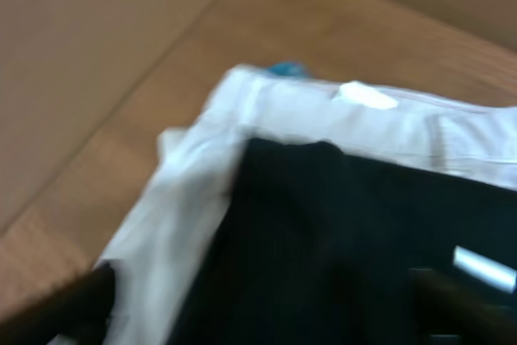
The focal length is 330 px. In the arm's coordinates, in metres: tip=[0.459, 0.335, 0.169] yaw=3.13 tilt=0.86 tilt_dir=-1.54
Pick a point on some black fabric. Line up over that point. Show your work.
Black fabric: pixel (340, 220)
Where the gripper would land: (270, 287)
Offset right in the picture ≈ 0.032 m
Offset up in the picture ≈ 0.028 m
Picture right, in the arm's axes = (cos(yaw), sin(yaw)) = (cos(3.13), sin(3.13)) = (-1.000, 0.012)
Picture up, in the arm's axes = (-sin(yaw), cos(yaw)) = (-0.012, -1.000)
Move = offset right × picture right + offset up × picture up = 0.032 × (-1.000, 0.012) + 0.028 × (-0.012, -1.000) = (-0.032, -0.028) m
New position = tip + move = (0.459, 0.335) + (-0.032, -0.028) = (0.427, 0.307) m
Length of the move = √((-0.032)² + (-0.028)²) = 0.043 m
Lined up before the move (within 0.02 m)? 0.043 ≥ 0.02, so no
